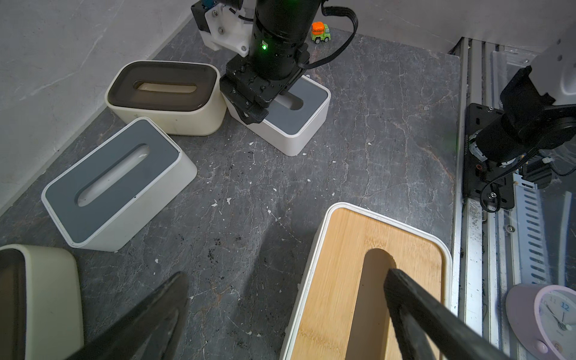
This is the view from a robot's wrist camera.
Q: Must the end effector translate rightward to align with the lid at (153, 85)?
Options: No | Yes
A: No
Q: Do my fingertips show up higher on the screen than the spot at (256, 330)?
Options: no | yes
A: yes
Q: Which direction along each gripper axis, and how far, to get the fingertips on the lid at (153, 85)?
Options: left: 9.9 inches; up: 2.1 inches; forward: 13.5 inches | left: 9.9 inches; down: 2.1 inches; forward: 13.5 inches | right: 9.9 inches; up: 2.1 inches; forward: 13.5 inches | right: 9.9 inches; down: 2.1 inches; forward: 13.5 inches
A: left: 9.9 inches; up: 2.1 inches; forward: 13.5 inches
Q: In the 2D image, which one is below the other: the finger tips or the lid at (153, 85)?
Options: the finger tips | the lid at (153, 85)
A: the finger tips
